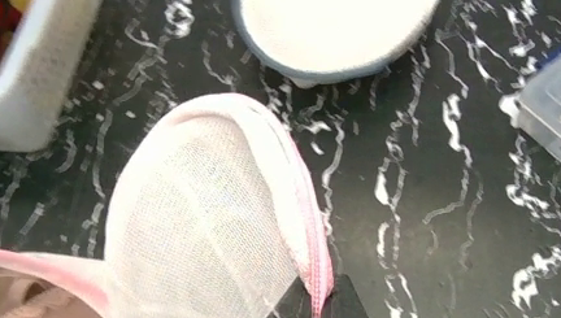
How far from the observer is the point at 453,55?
47.8 centimetres

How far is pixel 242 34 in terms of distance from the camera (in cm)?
47.3

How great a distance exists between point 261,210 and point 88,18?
43.7 centimetres

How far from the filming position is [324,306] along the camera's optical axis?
114 mm

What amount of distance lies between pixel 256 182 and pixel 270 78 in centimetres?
33.6

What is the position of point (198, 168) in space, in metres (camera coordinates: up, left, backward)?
(-0.003, 0.026, -0.189)

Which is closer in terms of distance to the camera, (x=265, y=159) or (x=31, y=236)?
(x=265, y=159)

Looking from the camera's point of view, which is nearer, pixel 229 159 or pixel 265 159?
pixel 265 159

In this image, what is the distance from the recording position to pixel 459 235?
393mm

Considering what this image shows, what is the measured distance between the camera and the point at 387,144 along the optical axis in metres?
0.44

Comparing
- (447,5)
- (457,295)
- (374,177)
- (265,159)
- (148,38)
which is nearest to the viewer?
(265,159)

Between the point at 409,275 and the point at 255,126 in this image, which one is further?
the point at 409,275

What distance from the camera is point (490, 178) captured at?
0.41 metres

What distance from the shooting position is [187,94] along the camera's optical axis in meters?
0.51

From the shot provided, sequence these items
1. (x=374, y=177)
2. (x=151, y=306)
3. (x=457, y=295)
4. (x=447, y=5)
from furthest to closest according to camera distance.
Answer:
(x=447, y=5) > (x=374, y=177) > (x=457, y=295) > (x=151, y=306)

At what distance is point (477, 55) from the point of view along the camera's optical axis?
0.47 meters

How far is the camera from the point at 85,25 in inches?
21.35

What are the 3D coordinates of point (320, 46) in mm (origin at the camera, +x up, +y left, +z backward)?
(90, -33, -463)

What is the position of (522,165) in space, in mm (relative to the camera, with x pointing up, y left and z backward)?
(-4, -185, -413)

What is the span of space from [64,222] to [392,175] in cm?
25.9

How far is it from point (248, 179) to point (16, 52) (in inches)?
11.73

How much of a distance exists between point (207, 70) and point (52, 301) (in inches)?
10.34

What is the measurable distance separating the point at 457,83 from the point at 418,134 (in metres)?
0.06
